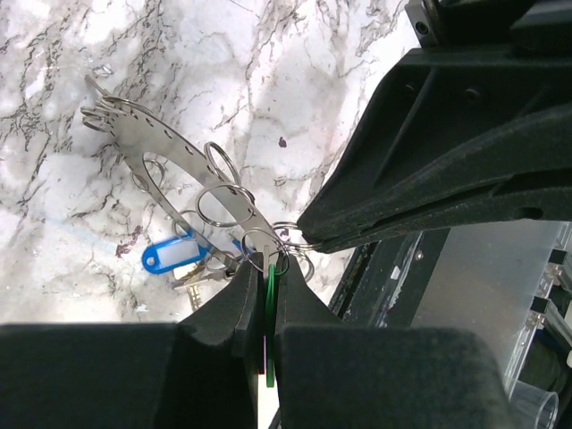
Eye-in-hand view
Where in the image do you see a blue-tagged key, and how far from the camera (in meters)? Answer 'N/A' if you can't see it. (170,254), 0.257 m
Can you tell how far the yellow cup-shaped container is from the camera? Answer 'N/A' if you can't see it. N/A
